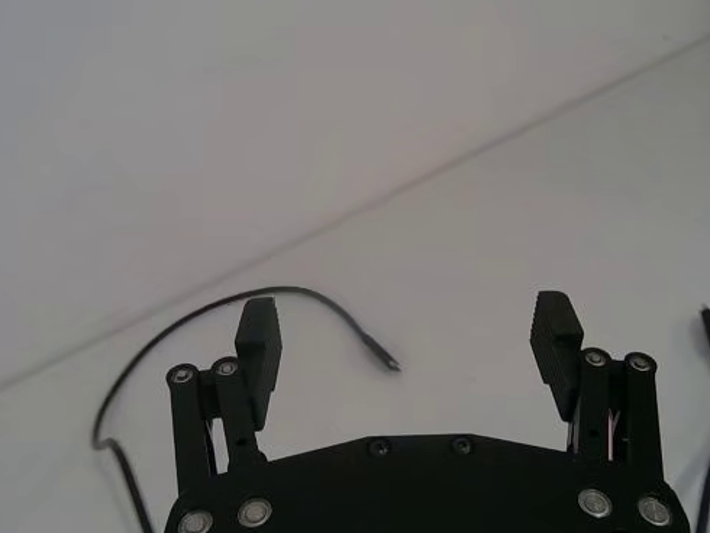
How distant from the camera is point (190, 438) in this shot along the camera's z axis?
0.13m

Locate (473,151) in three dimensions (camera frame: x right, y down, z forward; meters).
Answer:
(0.118, -0.115, 0.566)

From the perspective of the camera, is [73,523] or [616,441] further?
[73,523]

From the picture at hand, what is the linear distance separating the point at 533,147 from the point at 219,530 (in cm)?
53.2

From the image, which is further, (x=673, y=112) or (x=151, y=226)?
(x=673, y=112)

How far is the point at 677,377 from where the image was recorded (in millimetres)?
281

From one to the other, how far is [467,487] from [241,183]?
35.6cm

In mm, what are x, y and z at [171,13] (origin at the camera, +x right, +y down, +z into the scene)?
(-112, -155, 357)

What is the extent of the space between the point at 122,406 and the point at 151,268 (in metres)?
0.11

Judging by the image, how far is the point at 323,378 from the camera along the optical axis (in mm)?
325

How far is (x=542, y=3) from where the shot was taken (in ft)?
1.81

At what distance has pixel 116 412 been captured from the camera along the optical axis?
1.103 feet

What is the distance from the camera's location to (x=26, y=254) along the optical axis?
0.36 m

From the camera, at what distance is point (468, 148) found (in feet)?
1.84

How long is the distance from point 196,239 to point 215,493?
0.34 metres

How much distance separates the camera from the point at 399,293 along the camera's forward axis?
38.3 cm

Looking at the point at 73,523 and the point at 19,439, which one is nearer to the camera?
the point at 73,523

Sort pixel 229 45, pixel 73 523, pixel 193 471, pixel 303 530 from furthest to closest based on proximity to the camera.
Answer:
pixel 229 45 → pixel 73 523 → pixel 193 471 → pixel 303 530

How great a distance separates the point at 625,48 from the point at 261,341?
0.68 metres

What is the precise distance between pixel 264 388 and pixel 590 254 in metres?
0.30

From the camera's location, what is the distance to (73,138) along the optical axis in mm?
350

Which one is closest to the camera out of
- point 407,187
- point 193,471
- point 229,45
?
point 193,471

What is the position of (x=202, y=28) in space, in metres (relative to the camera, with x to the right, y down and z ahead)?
(-0.097, -0.152, 0.370)
